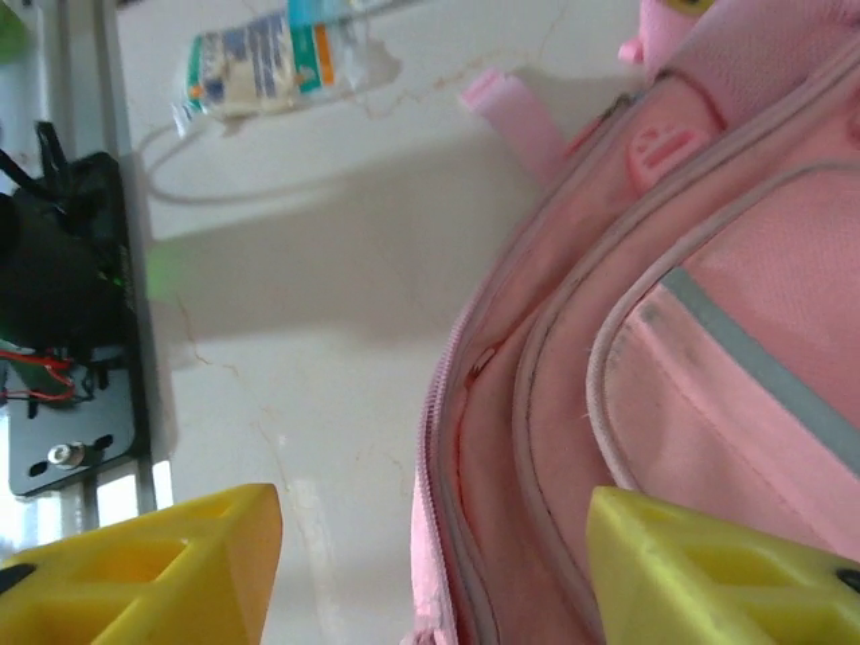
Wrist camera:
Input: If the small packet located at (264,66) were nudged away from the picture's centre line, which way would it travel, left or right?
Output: Left
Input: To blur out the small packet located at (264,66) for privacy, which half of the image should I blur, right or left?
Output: Left
